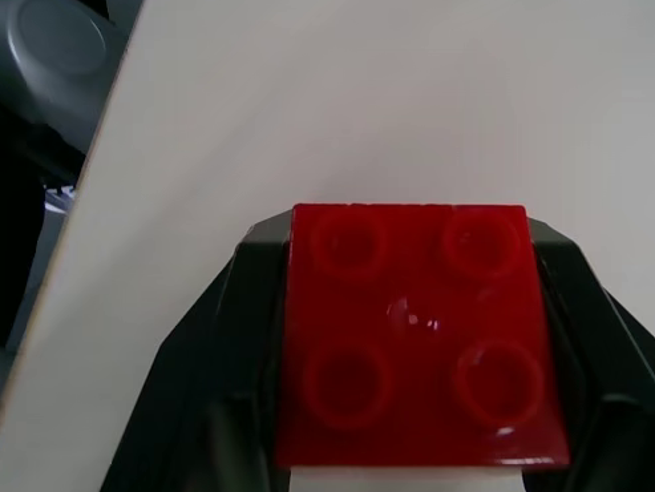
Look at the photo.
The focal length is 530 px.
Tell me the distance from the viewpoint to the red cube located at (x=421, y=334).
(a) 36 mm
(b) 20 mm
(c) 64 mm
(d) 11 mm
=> (c)
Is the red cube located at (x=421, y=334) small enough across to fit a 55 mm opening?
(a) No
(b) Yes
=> (b)
